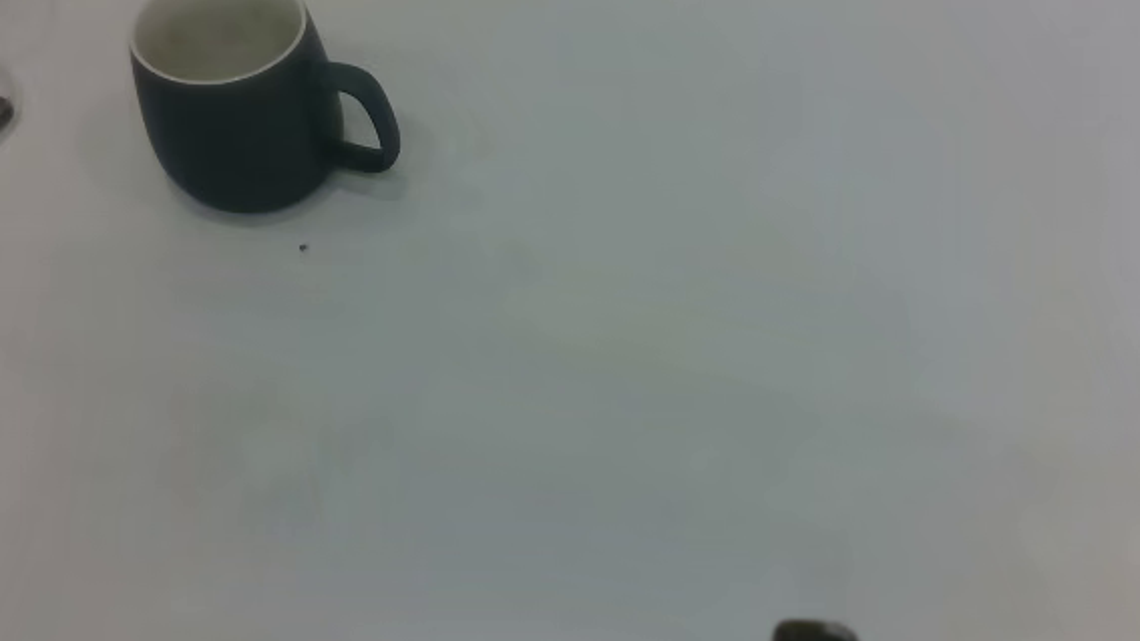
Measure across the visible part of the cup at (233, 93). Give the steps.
True size: about 9.2 cm
Opposite edges: (145, 126), (326, 59)
Size in the image = sqrt((326 - 145)^2 + (126 - 59)^2) = 193 px
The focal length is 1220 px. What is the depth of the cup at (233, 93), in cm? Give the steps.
Depth = focal length * true size / size in the image = 1220 * 9.2 / 193 = 58.2 cm
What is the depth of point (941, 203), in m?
0.59
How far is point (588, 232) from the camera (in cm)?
58.7
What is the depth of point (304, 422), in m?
0.54
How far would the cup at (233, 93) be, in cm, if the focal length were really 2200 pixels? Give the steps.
Depth = focal length * true size / size in the image = 2200 * 9.2 / 193 = 104.9 cm
